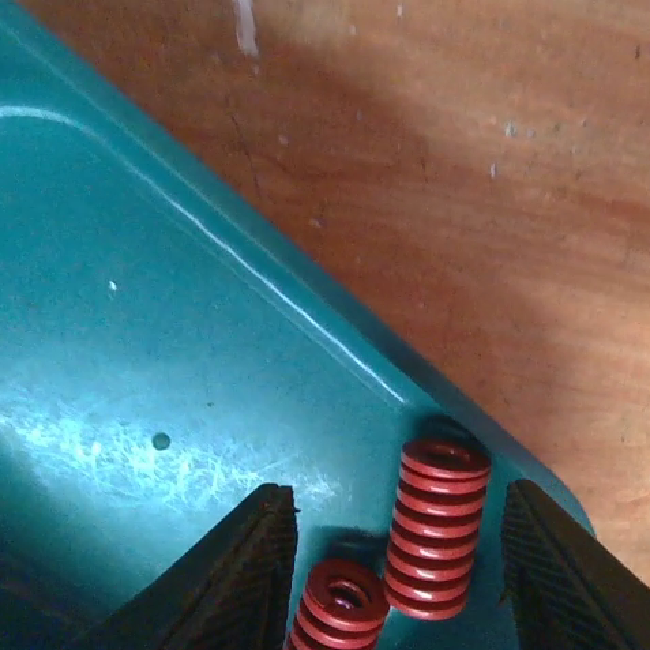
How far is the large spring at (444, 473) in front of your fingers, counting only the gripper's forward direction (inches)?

2.1 in.

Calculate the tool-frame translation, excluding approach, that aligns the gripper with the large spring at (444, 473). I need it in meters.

Right by 0.013 m, down by 0.041 m.

